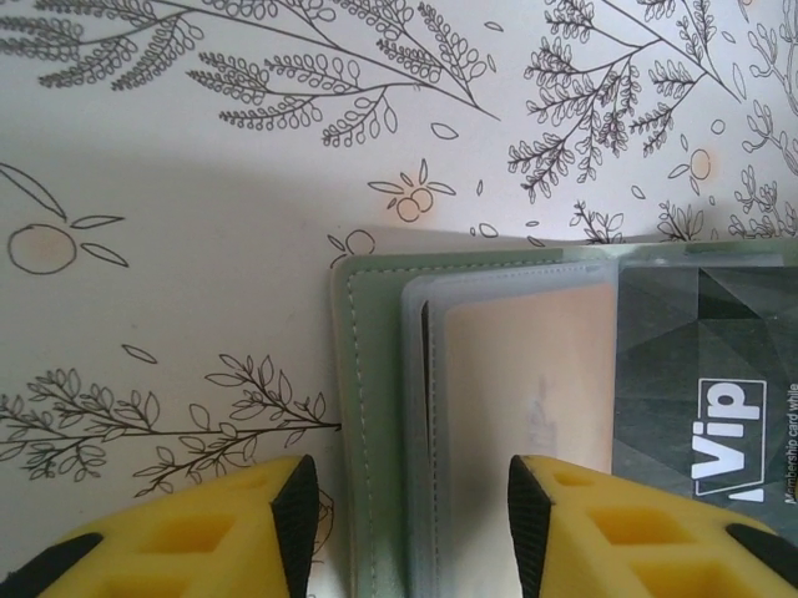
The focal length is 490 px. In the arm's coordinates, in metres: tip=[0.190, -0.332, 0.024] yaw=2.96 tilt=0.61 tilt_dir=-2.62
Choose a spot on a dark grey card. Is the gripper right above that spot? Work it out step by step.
Dark grey card: pixel (705, 361)
Going straight down, the gripper lands at: (410, 475)
Offset right in the picture ≈ 0.074 m
Offset up in the picture ≈ 0.017 m
Picture right, in the arm's axes = (cos(yaw), sin(yaw)) = (cos(2.96), sin(2.96)) = (-0.984, 0.181)
Picture up, in the arm's axes = (-sin(yaw), cos(yaw)) = (-0.181, -0.984)
Move = offset right * picture right + offset up * picture up = 0.074 * (-0.984, 0.181) + 0.017 * (-0.181, -0.984) = (-0.076, -0.003) m
New position = tip + move = (0.190, -0.332) + (-0.076, -0.003) = (0.114, -0.335) m
Distance to move = sqrt((-0.076)^2 + (-0.003)^2) = 0.076 m
Lined up (within 0.02 m)? 0.076 >= 0.02, so no
